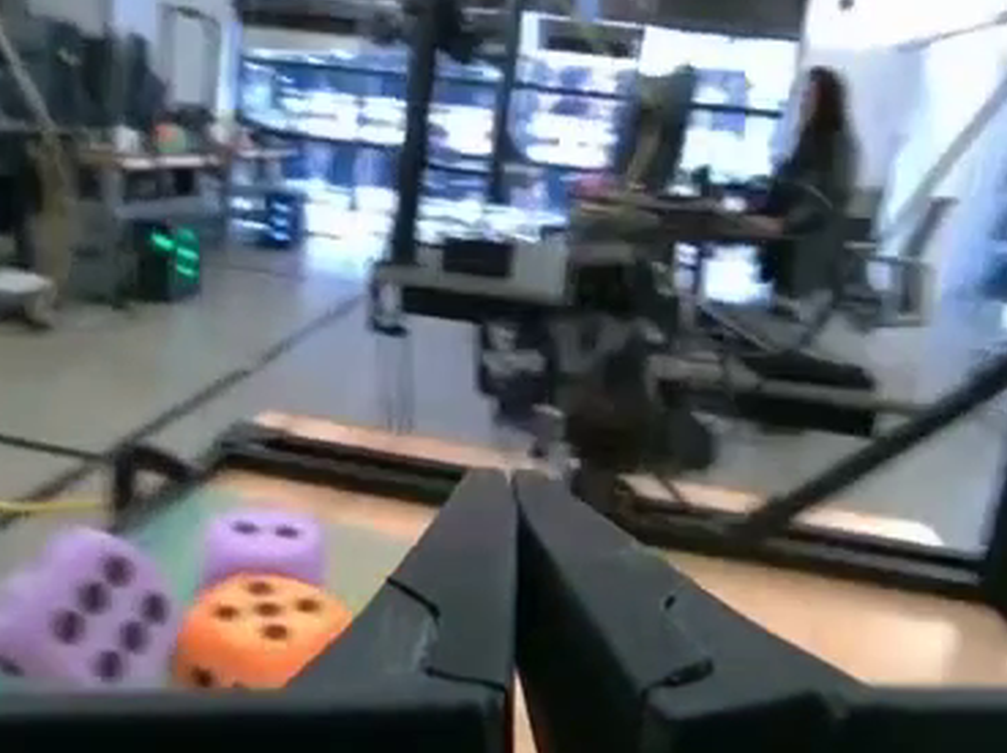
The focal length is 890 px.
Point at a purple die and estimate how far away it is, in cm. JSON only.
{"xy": [263, 541], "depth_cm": 55.8}
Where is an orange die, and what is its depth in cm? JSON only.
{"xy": [263, 623], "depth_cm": 47.1}
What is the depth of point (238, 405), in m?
3.43
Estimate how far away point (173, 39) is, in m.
5.15
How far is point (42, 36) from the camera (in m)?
4.40
